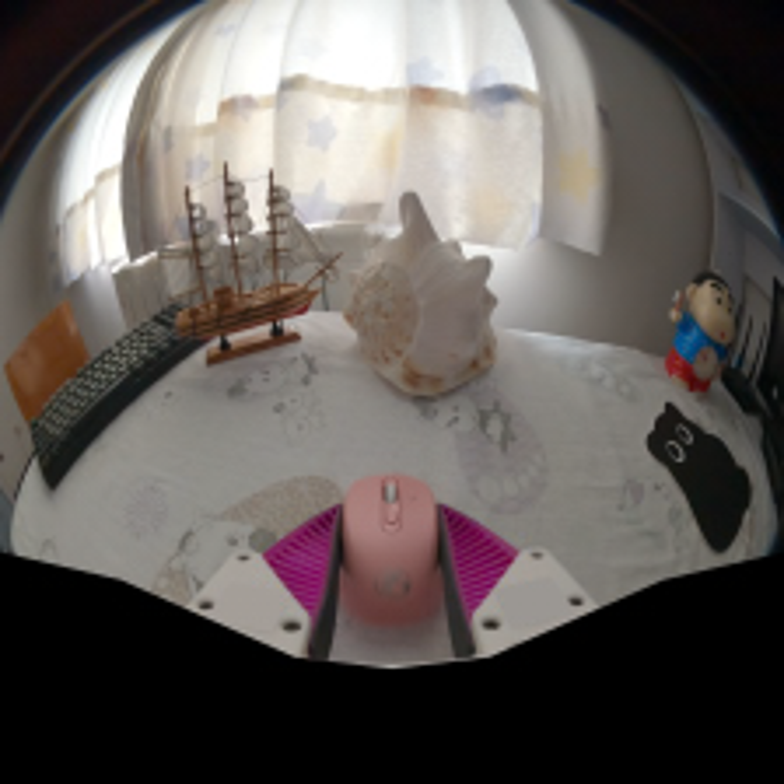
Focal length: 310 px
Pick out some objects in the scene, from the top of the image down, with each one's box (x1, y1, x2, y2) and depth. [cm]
1. wooden model sailing ship: [175, 164, 340, 364], 33.8 cm
2. white conch shell: [343, 192, 497, 396], 28.4 cm

